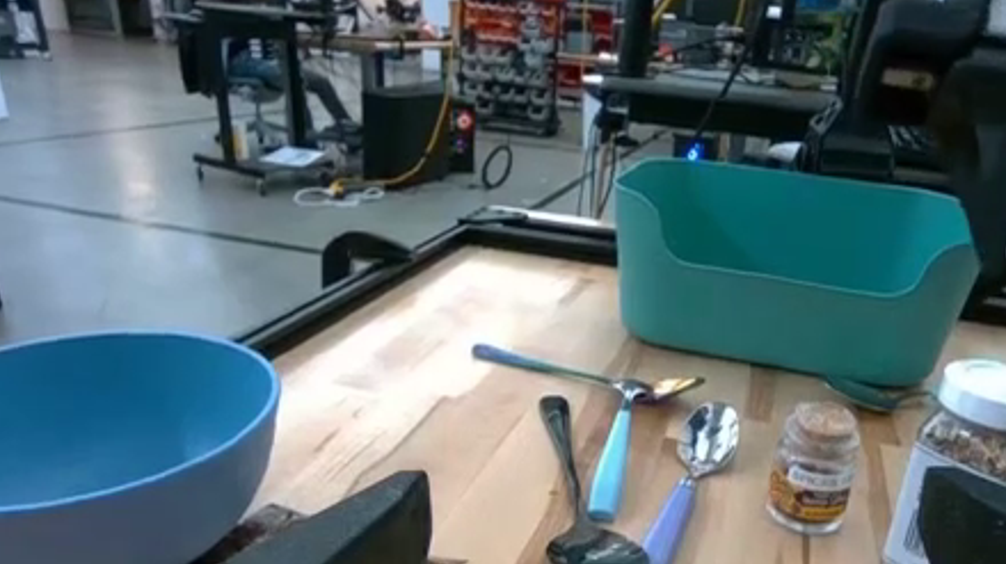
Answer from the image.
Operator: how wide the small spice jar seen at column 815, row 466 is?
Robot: Somewhere near 3.9 centimeters.
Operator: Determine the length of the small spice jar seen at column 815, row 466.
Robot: Roughly 6.5 centimeters at its longest.
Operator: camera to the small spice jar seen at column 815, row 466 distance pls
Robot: 35.7 centimeters or so.
